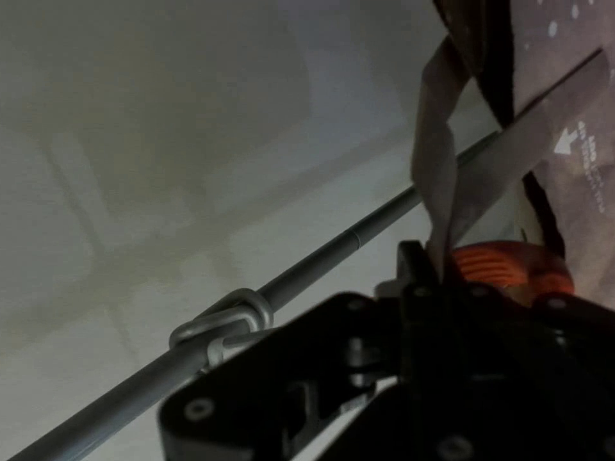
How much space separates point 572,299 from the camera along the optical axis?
0.116m

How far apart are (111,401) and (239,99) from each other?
0.443 meters

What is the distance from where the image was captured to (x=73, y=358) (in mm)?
478

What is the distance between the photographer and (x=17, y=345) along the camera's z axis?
45.2 centimetres

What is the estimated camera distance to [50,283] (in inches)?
18.73

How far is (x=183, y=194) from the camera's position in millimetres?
583

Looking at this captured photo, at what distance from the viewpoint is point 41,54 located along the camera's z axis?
50.0 centimetres

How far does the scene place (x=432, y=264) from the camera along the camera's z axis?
146 mm

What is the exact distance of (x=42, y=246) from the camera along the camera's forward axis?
475 millimetres

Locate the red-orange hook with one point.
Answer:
[500, 259]

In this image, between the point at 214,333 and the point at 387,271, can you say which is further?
the point at 387,271

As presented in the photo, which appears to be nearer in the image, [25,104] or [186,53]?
[25,104]

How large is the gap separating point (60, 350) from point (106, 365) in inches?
1.84

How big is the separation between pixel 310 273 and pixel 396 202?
19.8cm

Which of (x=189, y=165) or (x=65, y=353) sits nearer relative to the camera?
(x=65, y=353)

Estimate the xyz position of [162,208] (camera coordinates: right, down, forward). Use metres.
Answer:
(-0.168, -0.026, 0.562)

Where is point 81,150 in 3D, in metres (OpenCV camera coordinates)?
(-0.235, -0.084, 0.513)

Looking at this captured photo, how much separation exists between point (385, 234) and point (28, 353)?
58.0 centimetres
